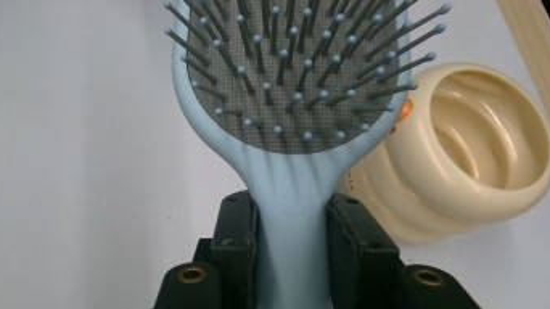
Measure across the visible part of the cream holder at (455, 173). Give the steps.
Actual size ≈ 12.1 cm
Opposite edges: (406, 240), (516, 84)
Size in the image = √((516 − 406)² + (240 − 84)²) = 191 px
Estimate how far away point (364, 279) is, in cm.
6.8
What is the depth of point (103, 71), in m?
0.280
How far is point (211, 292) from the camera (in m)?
0.062
